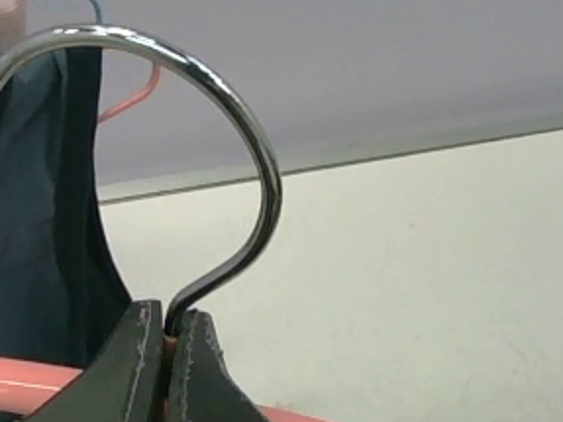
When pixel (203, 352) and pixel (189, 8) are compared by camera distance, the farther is pixel (189, 8).
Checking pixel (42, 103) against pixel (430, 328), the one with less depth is pixel (42, 103).
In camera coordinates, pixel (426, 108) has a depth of 0.858 m.
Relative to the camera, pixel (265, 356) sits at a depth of 0.674 m.
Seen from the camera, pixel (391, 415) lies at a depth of 0.646 m.
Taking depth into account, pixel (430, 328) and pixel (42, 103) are 0.473 m apart.
